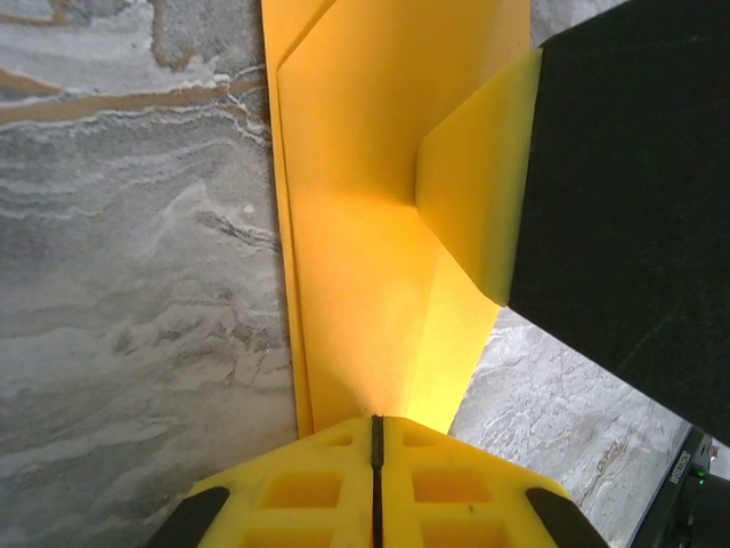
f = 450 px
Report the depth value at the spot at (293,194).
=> 8cm.
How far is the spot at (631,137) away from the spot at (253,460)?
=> 7cm.
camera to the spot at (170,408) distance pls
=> 7cm.
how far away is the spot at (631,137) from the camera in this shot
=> 5cm.
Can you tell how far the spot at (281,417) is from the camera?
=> 9cm.
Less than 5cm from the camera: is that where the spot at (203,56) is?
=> No.
